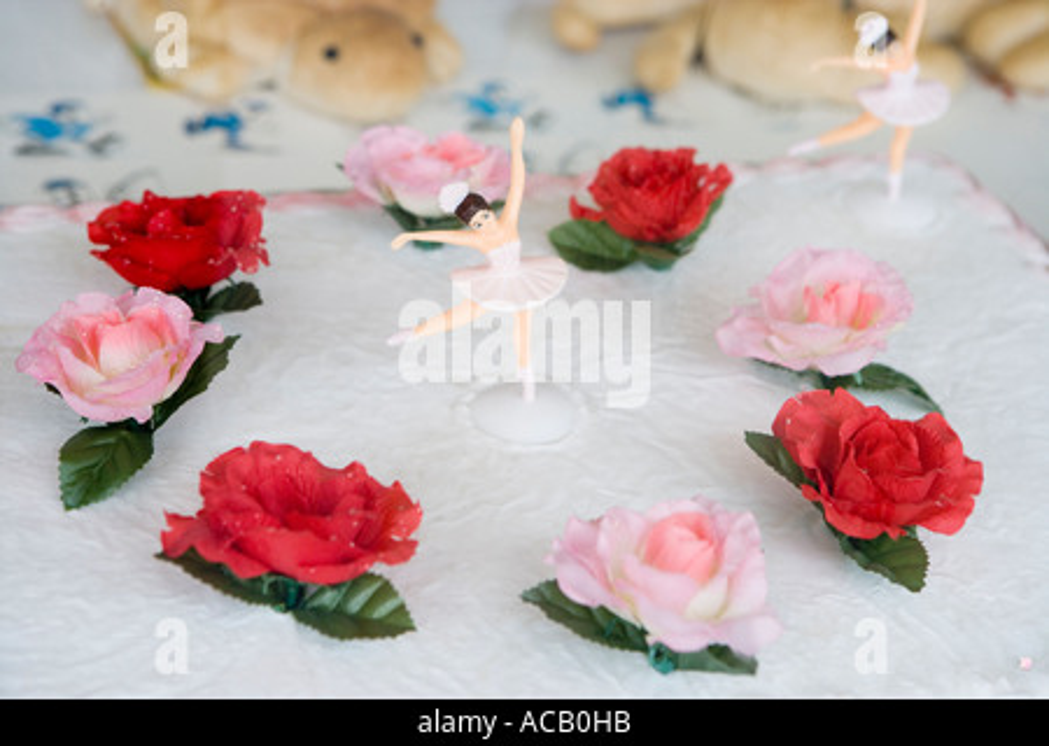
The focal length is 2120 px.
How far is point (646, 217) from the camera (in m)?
0.761
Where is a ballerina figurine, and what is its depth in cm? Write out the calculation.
Location: (497, 269)
Opposite edges: (511, 124), (525, 399)
Span in pixels = √((525 - 511)² + (399 - 124)²) = 275 px
Actual span ≈ 8.5 cm
Depth = focal length · actual span / span in pixels = 2120 · 8.5 / 275 = 65.5 cm
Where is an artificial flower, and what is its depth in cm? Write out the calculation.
Location: (299, 539)
Opposite edges: (169, 516), (406, 560)
Span in pixels = √((406 - 169)² + (560 - 516)²) = 241 px
Actual span ≈ 6.9 cm
Depth = focal length · actual span / span in pixels = 2120 · 6.9 / 241 = 60.7 cm
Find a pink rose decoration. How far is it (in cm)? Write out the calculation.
Location: (672, 574)
Opposite edges: (555, 542), (777, 621)
Span in pixels = √((777 - 555)² + (621 - 542)²) = 236 px
Actual span ≈ 6.4 cm
Depth = focal length · actual span / span in pixels = 2120 · 6.4 / 236 = 57.5 cm
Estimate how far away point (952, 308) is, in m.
0.772
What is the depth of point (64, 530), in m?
0.645
